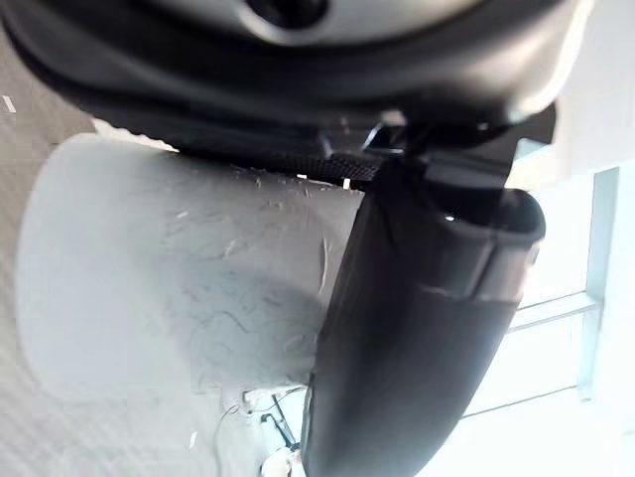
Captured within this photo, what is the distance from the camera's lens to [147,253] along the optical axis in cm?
7.7

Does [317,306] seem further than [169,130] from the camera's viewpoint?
Yes

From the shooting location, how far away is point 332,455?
3.04 inches

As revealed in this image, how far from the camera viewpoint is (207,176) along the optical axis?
0.083 metres

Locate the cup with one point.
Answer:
(170, 279)

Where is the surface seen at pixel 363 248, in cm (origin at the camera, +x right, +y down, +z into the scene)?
(0.7, 0.0, 6.6)

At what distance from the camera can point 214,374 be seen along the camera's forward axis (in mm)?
87

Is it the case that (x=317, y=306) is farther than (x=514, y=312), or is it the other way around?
(x=317, y=306)

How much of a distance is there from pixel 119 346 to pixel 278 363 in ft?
0.136

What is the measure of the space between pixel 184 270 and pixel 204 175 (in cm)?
2.7

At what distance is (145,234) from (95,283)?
0.017 meters

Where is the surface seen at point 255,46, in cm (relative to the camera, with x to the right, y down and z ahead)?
(-1.1, -3.0, 4.4)

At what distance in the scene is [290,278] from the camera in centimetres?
8.5

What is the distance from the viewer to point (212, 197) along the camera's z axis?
8.2 cm

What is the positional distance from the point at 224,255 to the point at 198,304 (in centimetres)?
1.5

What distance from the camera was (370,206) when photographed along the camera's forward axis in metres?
0.066

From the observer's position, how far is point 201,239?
0.080 metres
